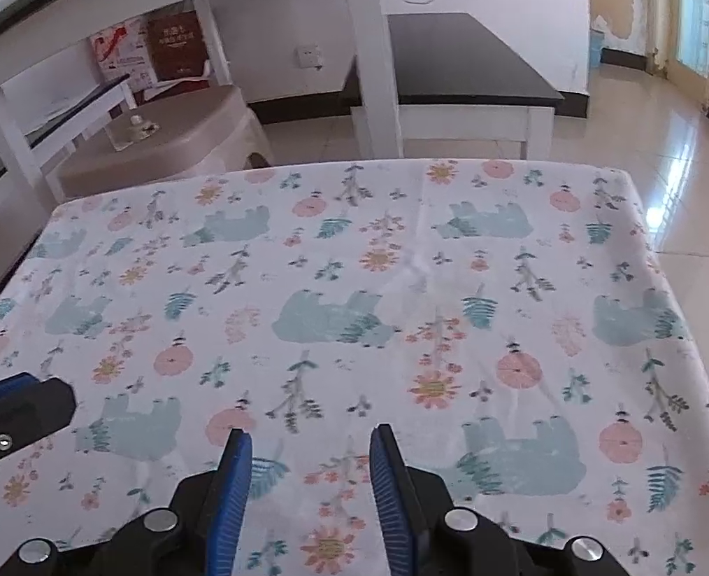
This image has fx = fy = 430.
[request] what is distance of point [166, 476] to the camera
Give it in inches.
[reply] about 6.6 inches
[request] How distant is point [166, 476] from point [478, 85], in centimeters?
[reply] about 60.5 centimeters
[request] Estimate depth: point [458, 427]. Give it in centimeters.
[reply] about 17.6 centimeters
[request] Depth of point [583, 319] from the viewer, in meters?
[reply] about 0.208 meters
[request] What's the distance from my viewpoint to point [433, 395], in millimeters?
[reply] about 189 millimeters
